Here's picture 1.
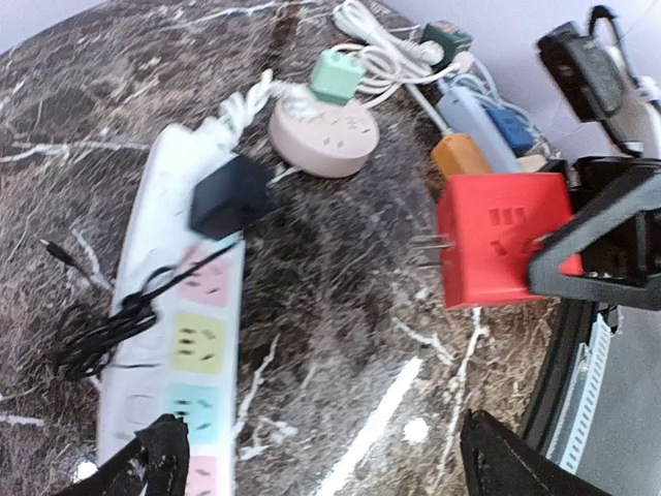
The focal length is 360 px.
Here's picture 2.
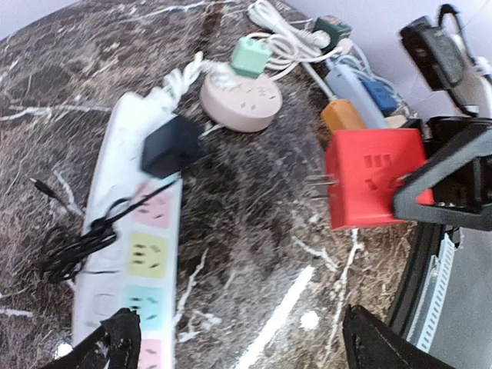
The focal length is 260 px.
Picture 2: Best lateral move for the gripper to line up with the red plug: right.
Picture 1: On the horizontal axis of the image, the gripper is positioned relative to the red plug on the left.
